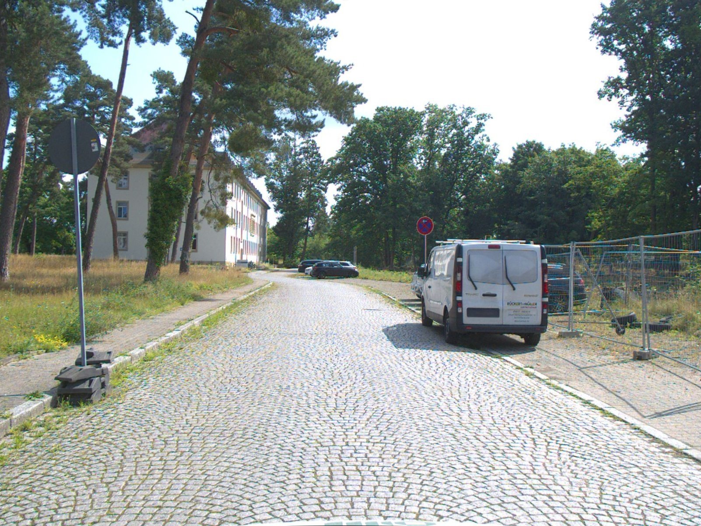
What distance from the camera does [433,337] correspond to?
14024 mm

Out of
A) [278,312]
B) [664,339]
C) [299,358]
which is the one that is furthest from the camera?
[278,312]

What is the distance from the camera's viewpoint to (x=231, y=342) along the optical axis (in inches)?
494

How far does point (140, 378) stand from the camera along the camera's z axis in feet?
29.8

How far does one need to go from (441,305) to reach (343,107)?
50.0 ft

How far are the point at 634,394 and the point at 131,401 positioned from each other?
5.87 metres

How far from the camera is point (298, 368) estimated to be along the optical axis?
376 inches

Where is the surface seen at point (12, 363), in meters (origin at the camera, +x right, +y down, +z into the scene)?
(-4.50, 1.27, 9.39)

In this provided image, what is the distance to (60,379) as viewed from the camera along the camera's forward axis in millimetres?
8230

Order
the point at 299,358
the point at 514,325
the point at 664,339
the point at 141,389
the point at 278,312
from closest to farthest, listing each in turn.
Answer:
the point at 141,389, the point at 299,358, the point at 514,325, the point at 664,339, the point at 278,312

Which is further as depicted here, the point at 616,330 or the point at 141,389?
the point at 616,330

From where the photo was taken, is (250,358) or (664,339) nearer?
(250,358)

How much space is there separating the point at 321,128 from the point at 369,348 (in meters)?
16.8

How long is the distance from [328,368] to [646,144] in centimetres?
6308

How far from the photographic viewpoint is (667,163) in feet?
209

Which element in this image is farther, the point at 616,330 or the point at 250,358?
the point at 616,330

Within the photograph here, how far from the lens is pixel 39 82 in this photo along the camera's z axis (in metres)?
19.3

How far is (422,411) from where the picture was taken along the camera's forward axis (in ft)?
23.1

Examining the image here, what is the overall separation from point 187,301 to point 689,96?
186ft

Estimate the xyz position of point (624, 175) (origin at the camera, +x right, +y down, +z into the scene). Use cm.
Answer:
(2968, -898, 7696)

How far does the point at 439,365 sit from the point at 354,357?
51.6 inches

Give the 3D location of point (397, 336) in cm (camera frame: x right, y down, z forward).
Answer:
(91, 137, 1389)

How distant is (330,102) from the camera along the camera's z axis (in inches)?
1093
